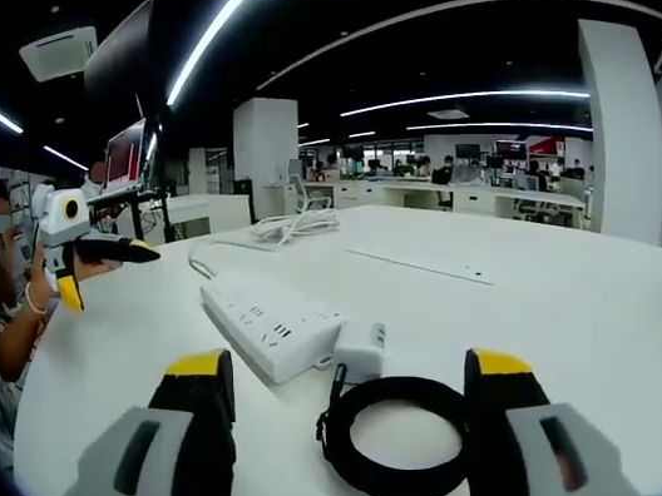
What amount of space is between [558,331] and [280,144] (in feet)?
15.89

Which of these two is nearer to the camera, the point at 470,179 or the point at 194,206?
the point at 194,206

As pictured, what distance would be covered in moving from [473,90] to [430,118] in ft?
4.25

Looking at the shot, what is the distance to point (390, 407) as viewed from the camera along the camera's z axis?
153mm

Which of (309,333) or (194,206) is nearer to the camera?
(309,333)

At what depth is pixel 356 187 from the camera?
3.00 meters

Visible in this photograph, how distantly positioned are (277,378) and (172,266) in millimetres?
416

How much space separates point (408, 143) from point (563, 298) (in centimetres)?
552.0

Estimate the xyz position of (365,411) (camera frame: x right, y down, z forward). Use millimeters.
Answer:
(21, 110, 152)

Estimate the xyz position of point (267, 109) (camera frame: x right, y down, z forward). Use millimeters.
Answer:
(-1191, -2507, 4252)

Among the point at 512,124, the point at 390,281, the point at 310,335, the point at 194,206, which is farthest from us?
the point at 512,124

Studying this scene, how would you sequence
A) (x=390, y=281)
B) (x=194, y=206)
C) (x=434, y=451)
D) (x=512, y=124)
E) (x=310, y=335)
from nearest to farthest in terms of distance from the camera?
(x=434, y=451) → (x=310, y=335) → (x=390, y=281) → (x=194, y=206) → (x=512, y=124)

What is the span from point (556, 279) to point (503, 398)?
0.37 m

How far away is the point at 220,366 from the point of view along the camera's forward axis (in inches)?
3.61

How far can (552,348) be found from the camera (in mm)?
168

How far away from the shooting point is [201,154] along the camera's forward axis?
5.03 metres

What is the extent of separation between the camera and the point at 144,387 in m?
0.16

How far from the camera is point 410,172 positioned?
427.1 cm

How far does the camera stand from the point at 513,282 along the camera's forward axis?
1.028ft

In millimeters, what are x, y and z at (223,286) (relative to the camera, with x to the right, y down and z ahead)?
(-131, 47, 303)

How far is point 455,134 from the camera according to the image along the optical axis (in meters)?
4.63

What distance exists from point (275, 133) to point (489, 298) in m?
4.79

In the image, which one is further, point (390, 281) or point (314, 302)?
point (390, 281)
